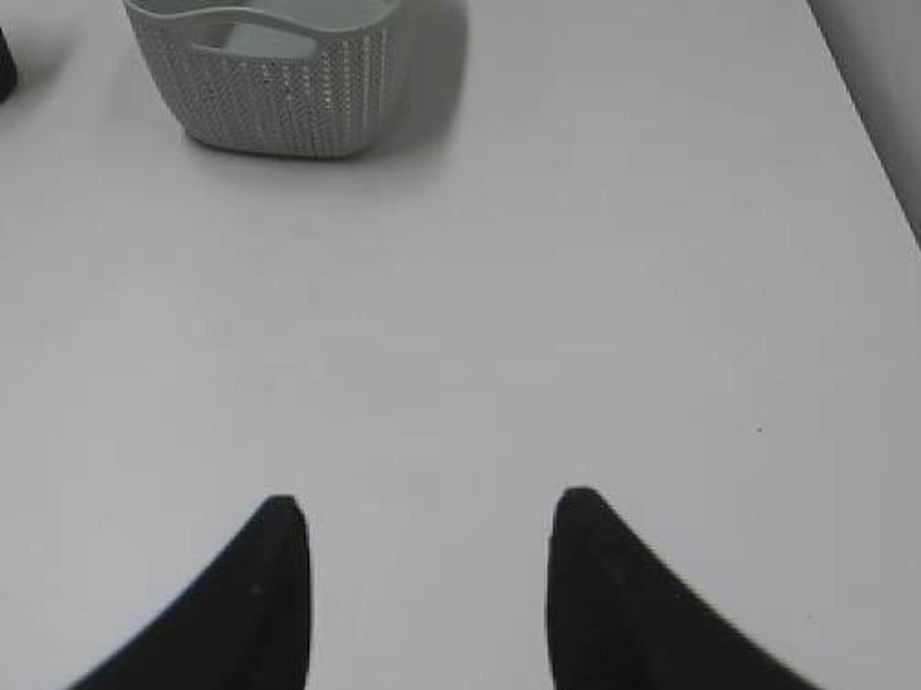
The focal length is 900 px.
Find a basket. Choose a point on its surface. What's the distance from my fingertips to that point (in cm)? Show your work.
Where the fingertips would meet: pixel (434, 563), depth ≈ 12.1 cm
Basket: pixel (275, 61), depth ≈ 45.0 cm
Forward = object depth − fingertip depth = 45.0 − 12.1 = 32.9 cm
Right of the fingertips ≈ -8.2 cm
Down from the fingertips ≈ -18.2 cm
Total distance = √(forward² + right² + down²) = √(32.9² + (-8.2)² + (-18.2)²) = 38.5 cm
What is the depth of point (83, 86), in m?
0.547
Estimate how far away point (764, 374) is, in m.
0.428
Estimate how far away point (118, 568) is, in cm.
36.0
